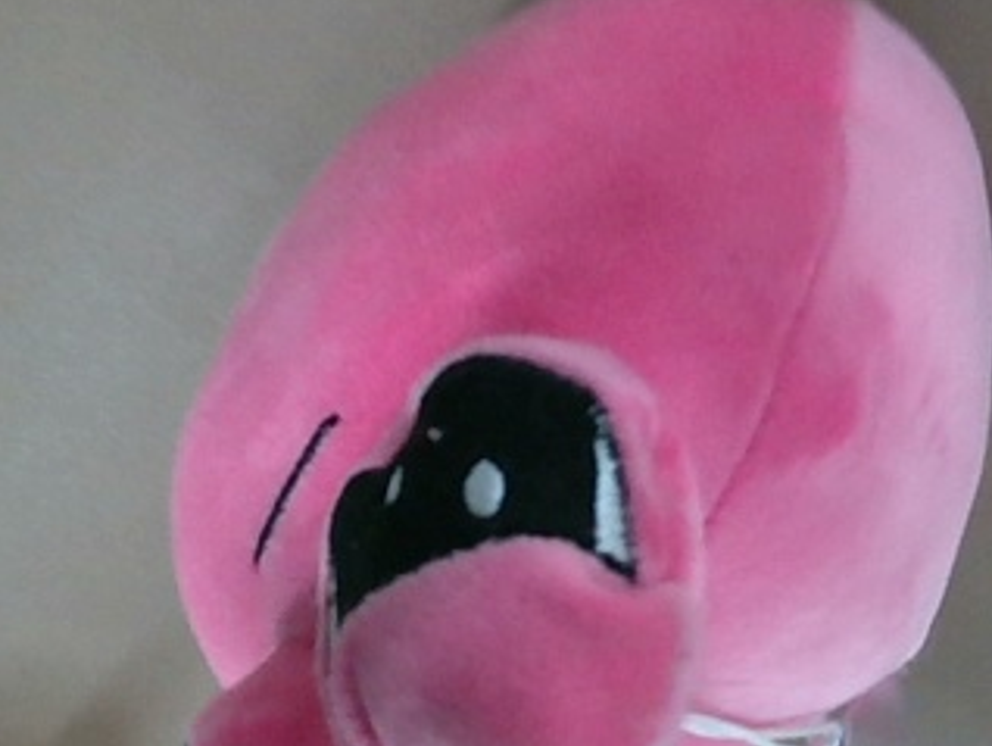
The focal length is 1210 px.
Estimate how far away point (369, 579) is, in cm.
14.2
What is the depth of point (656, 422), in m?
0.149
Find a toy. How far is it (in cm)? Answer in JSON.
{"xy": [659, 282], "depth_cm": 17.0}
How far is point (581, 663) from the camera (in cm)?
13.2
